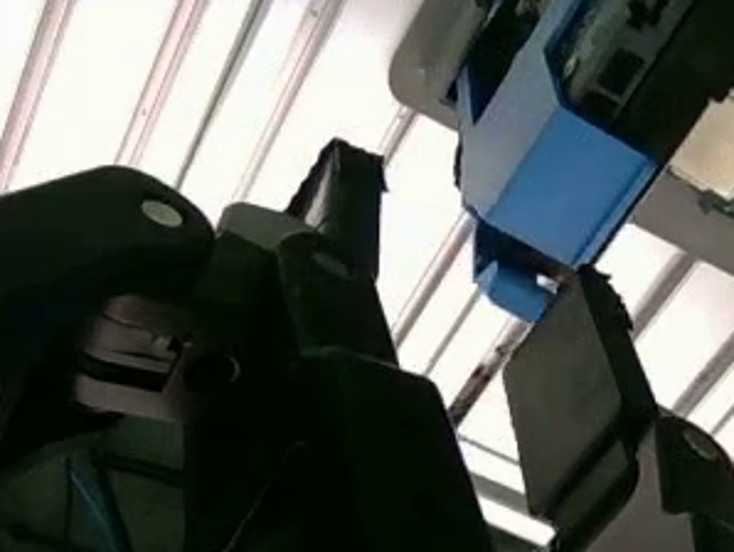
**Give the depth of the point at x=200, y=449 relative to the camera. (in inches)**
4.3 inches

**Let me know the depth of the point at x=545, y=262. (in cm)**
19.1 centimeters

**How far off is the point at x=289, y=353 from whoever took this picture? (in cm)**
10.2 centimeters

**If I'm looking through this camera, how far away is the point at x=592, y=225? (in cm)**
18.5 centimeters

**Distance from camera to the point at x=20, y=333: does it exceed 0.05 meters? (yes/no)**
yes

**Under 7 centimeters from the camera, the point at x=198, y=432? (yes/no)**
no

